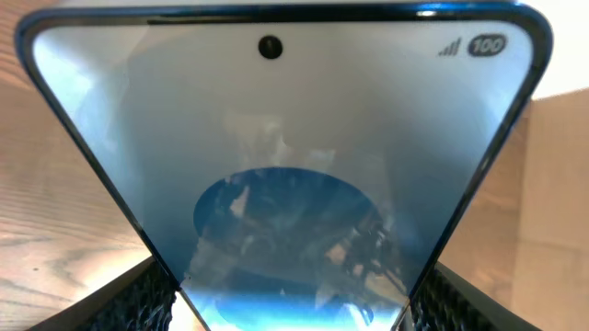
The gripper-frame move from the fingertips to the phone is 0.001 m left, 0.052 m up and 0.013 m back.
